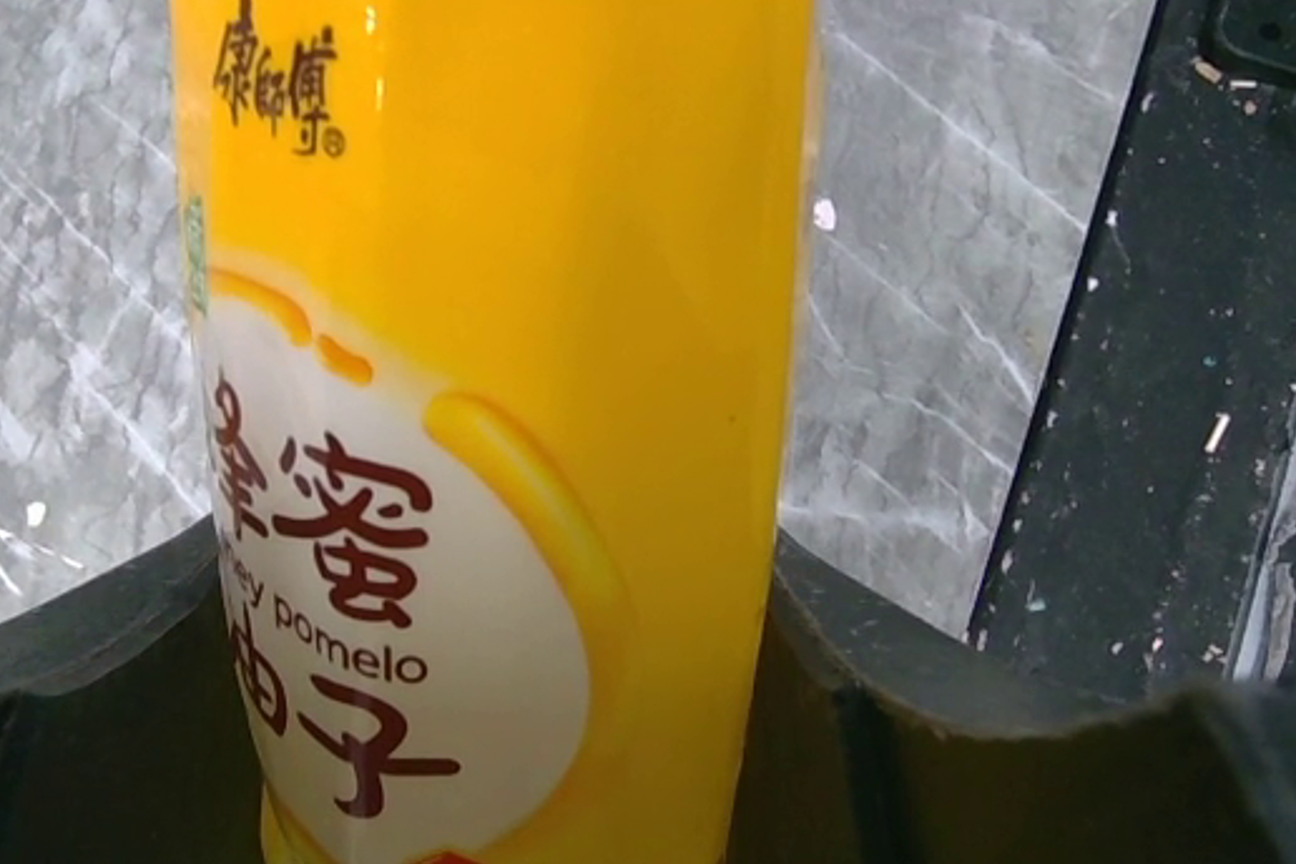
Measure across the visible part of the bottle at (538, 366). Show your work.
Physical span ≈ 4.4 cm
Endpoints: (202, 366), (787, 366)
Apparent span = 787 - 202 = 585 px
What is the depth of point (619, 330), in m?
0.064
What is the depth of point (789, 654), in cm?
8.5
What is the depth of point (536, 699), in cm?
7.4
